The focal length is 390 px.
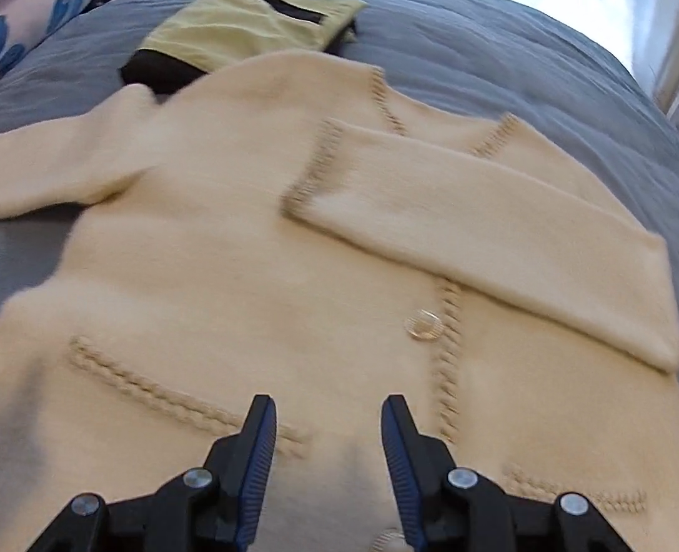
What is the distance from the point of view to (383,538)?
0.145 m

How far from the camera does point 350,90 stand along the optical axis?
0.390 metres

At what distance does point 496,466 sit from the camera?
0.182 meters

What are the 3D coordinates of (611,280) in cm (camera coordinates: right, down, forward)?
(25.5, -0.1, 29.2)

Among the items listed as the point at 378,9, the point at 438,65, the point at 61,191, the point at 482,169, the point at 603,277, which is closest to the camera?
the point at 61,191

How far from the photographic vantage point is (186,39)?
0.401 m

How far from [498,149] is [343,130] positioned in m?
0.171

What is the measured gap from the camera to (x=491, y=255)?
0.279 metres

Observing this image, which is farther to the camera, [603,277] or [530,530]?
[603,277]

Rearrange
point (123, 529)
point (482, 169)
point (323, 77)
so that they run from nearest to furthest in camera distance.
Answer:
point (123, 529) → point (482, 169) → point (323, 77)

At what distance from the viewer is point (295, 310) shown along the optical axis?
0.754ft

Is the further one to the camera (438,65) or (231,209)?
(438,65)

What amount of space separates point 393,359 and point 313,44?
0.387m

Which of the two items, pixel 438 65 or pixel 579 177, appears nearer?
pixel 579 177

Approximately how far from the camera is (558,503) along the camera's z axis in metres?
0.060

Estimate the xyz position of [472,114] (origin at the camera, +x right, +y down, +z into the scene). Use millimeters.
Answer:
(164, -201, 423)

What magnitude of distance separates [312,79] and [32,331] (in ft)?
1.152

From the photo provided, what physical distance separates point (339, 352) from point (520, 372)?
12.1cm

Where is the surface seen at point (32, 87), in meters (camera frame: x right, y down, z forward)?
(-0.492, -0.322, 0.414)

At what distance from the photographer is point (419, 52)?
514 mm

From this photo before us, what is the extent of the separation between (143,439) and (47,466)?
0.204 ft

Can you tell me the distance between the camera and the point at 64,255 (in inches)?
9.45

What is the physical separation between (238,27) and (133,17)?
1.155 ft
